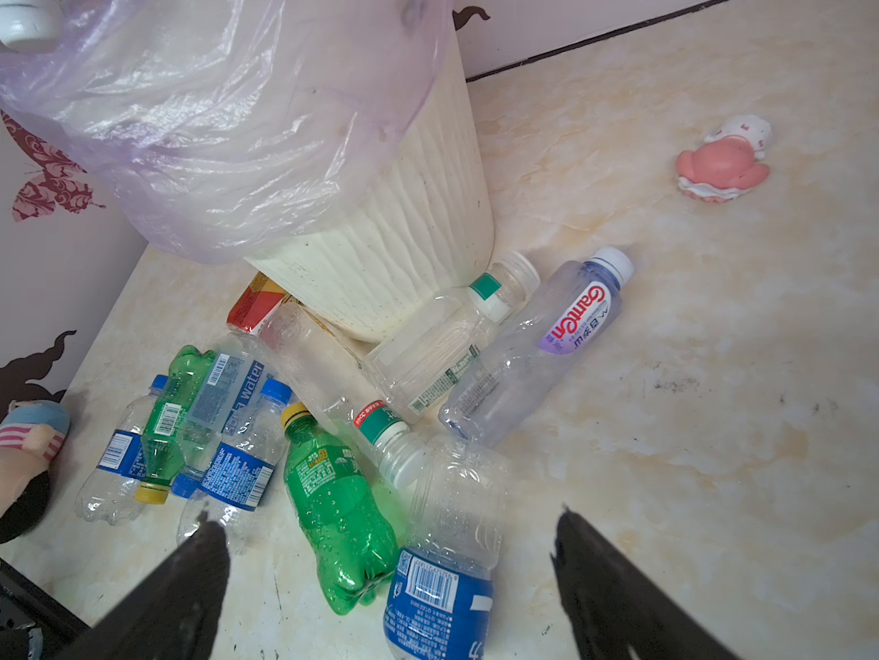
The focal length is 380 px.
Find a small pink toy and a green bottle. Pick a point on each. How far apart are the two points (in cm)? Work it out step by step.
Small pink toy: at (718, 170), depth: about 30.0 cm
Green bottle: at (347, 530), depth: about 27.7 cm
Difference across the image: about 38.9 cm
Depth difference = 30.0 - 27.7 = 2.3 cm
Distance = sqrt(difference across the image^2 + depth difference^2) = sqrt(38.9^2 + 2.3^2) = 39.0 cm
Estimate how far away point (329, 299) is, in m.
0.320
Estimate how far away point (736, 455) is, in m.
0.243
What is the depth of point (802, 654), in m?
0.198
